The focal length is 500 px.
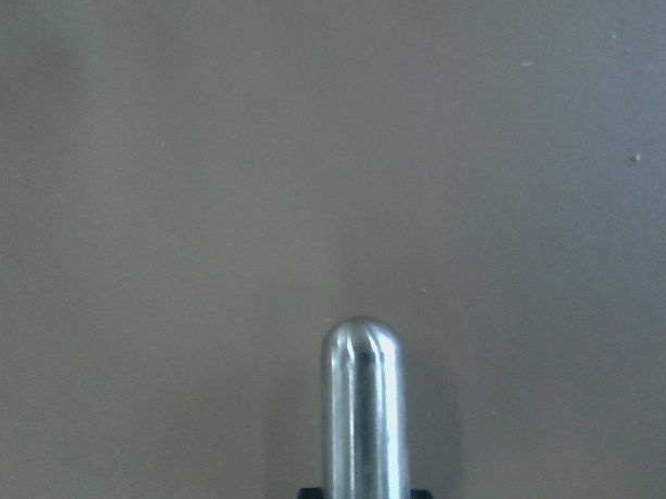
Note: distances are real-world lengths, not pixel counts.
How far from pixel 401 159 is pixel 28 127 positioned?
0.129 metres

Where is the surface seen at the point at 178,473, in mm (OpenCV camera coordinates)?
(-51, 74, 166)

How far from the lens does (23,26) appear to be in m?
0.175

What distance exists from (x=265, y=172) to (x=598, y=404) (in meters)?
0.136

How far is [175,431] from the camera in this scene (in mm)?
167

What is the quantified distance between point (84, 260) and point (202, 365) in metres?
0.054

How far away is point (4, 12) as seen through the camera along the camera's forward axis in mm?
175

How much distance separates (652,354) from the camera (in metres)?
0.168

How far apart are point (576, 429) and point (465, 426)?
0.121 feet

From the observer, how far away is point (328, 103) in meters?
0.173

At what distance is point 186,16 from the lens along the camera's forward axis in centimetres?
17.5

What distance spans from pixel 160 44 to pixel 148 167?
1.71 inches

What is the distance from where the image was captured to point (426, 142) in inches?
6.79

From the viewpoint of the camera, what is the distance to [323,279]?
0.170 m

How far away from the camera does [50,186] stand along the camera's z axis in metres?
0.172

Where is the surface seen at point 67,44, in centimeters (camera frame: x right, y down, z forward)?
(-9.3, -7.2, 17.5)

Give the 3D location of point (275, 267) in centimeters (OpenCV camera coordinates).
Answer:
(-2.0, 0.6, 17.0)

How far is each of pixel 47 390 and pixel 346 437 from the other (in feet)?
0.332
